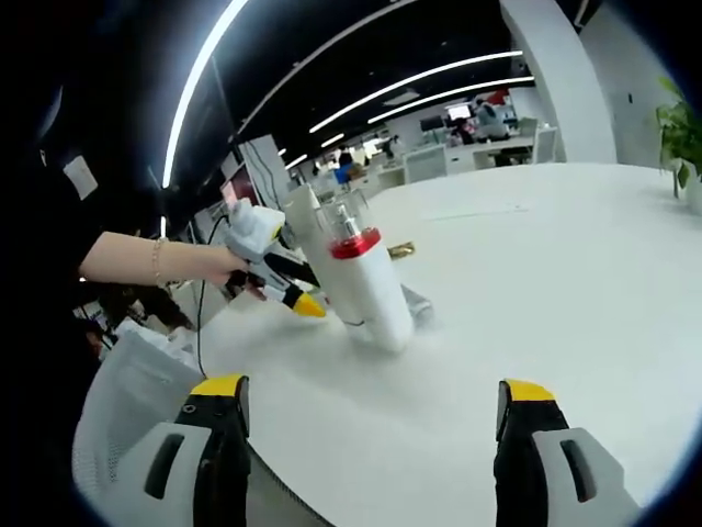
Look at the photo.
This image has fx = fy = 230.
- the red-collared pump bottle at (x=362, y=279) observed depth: 7.6 in
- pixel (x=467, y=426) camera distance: 5.4 in
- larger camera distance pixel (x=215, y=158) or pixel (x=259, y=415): pixel (x=215, y=158)
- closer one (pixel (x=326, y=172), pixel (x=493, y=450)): pixel (x=493, y=450)
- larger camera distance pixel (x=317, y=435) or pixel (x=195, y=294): pixel (x=195, y=294)
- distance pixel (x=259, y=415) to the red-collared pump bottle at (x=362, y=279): 8.0 in
